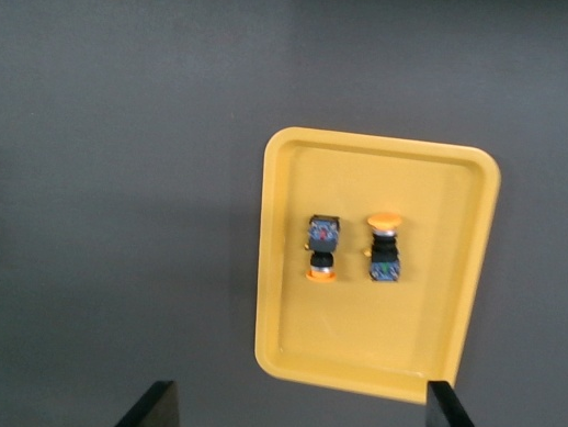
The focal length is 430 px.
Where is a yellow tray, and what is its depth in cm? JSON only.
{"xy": [354, 333], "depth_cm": 57.7}
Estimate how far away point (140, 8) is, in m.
0.499
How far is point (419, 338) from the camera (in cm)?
56.5
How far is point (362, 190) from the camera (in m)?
0.519
